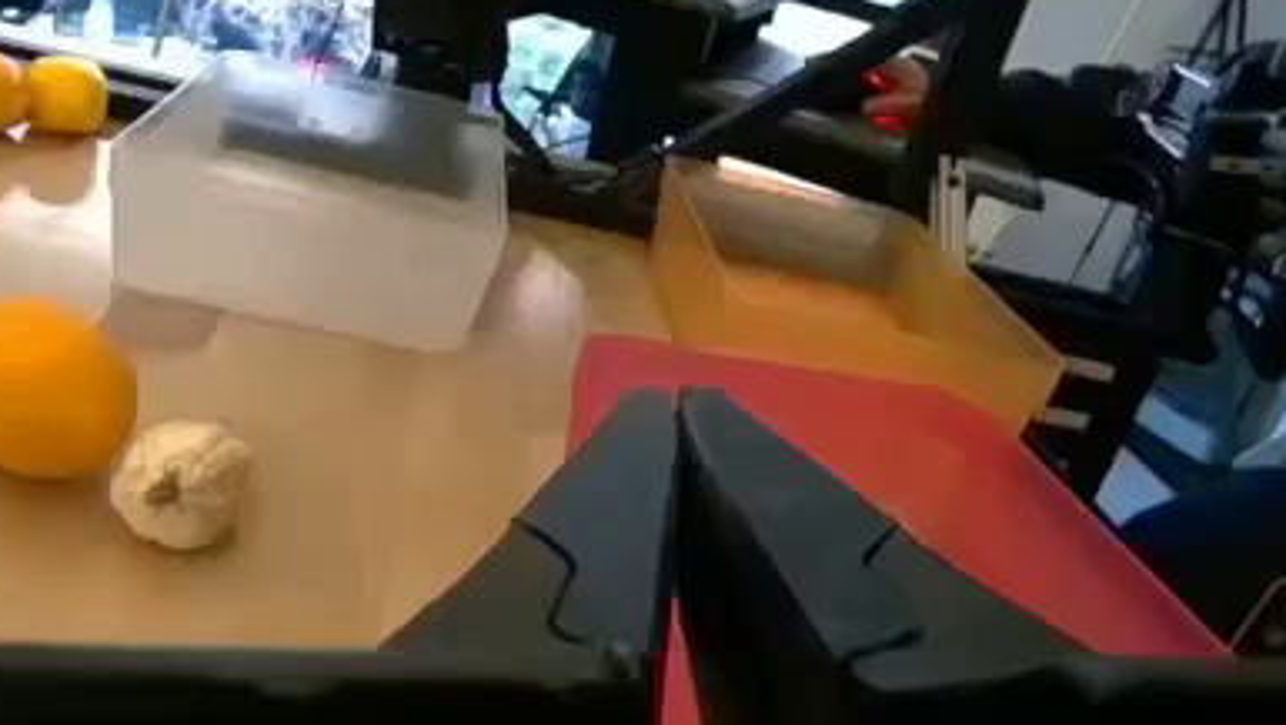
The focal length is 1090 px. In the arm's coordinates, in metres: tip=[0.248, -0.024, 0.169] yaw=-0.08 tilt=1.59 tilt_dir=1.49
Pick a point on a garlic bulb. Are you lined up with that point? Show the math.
Garlic bulb: pixel (182, 472)
Where the gripper would land if lowered vertically: below the picture
Error right in the picture ≈ -0.097 m
Error up in the picture ≈ 0.198 m
Picture right, in the arm's axes = (cos(yaw), sin(yaw)) = (cos(-0.08), sin(-0.08)) = (0.997, -0.080)
Picture up, in the arm's axes = (-sin(yaw), cos(yaw)) = (0.080, 0.997)
Move = error right · picture right + error up · picture up = -0.097 · (0.997, -0.080) + 0.198 · (0.080, 0.997) = (-0.081, 0.205) m
Goal = tip + move = (0.248, -0.024) + (-0.081, 0.205) = (0.167, 0.181) m
Distance to move = √((-0.081)² + 0.205²) = 0.220 m
Lined up (within 0.02 m)? 0.220 ≥ 0.02, so no
